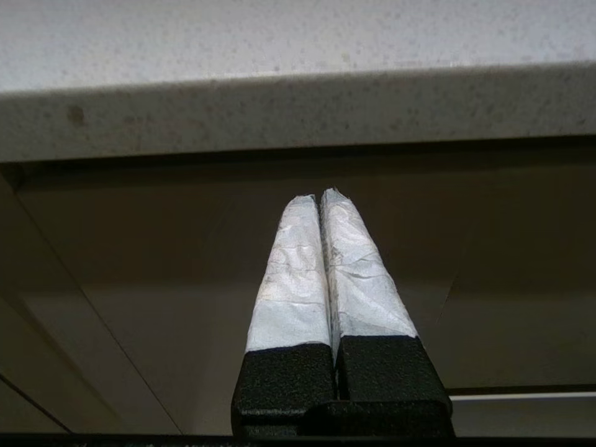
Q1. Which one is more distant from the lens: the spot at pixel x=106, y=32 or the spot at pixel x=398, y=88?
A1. the spot at pixel x=106, y=32

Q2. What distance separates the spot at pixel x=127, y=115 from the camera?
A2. 7.6 inches

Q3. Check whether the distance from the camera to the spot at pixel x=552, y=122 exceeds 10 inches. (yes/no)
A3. no

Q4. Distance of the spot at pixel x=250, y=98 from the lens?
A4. 7.5 inches

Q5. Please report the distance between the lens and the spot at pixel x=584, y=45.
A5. 7.9 inches

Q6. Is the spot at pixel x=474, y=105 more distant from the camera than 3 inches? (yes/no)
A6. yes

